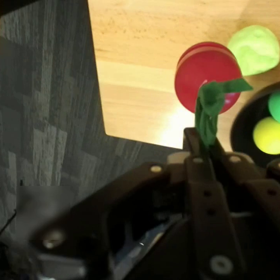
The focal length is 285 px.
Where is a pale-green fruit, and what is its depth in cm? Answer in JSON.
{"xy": [255, 50], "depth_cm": 35.8}
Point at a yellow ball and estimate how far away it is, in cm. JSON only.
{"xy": [274, 135], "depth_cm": 41.4}
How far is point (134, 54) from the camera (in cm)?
46.5
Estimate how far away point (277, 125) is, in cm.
41.4
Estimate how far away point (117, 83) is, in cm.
50.8
